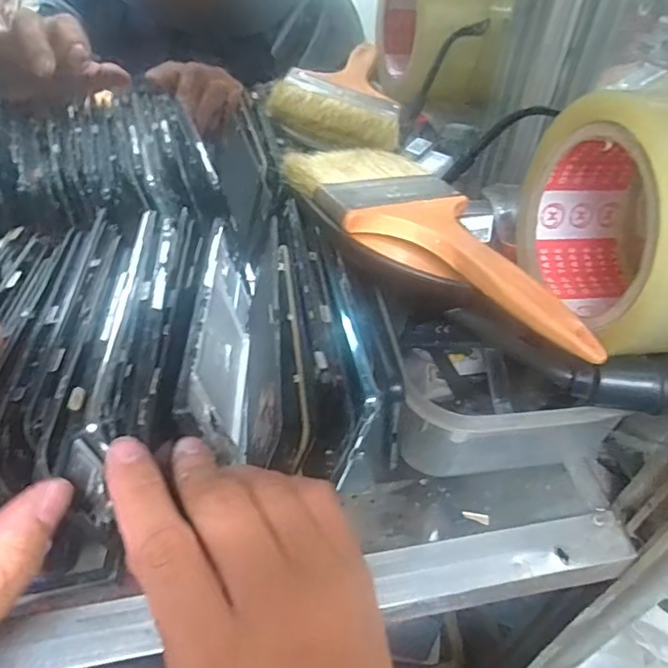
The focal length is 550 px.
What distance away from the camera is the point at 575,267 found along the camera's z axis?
0.280 m

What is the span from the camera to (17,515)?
188 mm

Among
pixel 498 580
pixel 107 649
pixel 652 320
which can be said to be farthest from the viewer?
pixel 498 580

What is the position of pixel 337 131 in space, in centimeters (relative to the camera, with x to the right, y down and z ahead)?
(0.2, -13.2, 35.8)

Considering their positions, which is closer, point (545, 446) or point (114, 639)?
point (114, 639)

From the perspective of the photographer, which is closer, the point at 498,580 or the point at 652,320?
the point at 652,320

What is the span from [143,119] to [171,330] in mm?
243

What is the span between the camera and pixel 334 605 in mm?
201

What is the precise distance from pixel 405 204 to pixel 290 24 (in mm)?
478

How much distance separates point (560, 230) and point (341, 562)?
0.633 ft

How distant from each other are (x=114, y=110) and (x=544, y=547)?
425 mm

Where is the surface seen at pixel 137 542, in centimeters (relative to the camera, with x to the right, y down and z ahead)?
(-6.8, 7.2, 18.9)

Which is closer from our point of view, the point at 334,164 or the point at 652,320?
the point at 652,320

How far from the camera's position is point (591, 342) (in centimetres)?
23.0

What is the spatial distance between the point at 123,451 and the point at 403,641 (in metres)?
0.435

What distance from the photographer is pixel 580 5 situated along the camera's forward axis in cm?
29.2

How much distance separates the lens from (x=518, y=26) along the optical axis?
320 mm

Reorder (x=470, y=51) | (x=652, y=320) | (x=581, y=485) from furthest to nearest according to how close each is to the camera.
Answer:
(x=470, y=51)
(x=581, y=485)
(x=652, y=320)

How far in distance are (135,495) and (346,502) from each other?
0.120 m

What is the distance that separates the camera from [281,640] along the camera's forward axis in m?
0.183

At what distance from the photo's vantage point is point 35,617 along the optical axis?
233mm

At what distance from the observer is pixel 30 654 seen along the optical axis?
0.227 meters

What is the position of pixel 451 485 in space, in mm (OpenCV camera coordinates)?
(63, 82, 295)
